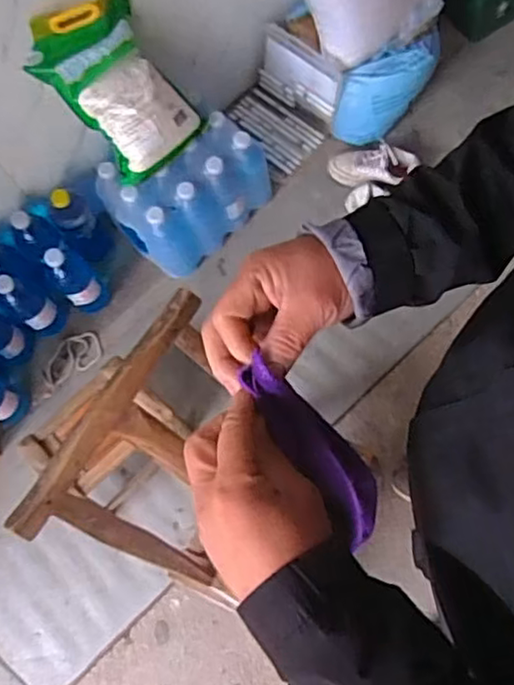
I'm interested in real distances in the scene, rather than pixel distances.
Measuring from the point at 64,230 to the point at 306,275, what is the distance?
1355 mm

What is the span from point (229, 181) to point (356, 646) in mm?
1386

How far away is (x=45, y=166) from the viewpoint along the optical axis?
1618 millimetres

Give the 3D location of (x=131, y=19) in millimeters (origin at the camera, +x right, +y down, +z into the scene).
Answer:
(-277, -733, 1482)

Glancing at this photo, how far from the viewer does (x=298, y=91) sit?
1.803 meters

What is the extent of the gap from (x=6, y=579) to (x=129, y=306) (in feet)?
2.386

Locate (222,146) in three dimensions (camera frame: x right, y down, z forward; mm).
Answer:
(-76, -479, 1577)

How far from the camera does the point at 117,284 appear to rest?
1.807 metres

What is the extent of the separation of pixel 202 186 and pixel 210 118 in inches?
6.94

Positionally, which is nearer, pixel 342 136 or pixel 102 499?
pixel 102 499

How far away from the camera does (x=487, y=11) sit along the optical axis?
1816 millimetres

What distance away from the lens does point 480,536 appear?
35.1 centimetres

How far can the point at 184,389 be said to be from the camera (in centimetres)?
165.7

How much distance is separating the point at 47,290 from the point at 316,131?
860mm

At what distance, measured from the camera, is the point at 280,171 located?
1.827 m

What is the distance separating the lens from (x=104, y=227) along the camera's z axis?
183.0cm

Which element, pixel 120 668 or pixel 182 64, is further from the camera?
pixel 182 64

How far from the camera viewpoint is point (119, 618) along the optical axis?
1502 mm

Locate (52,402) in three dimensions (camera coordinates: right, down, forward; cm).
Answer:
(-49.9, 14.4, 166.2)

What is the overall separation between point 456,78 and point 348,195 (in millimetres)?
479
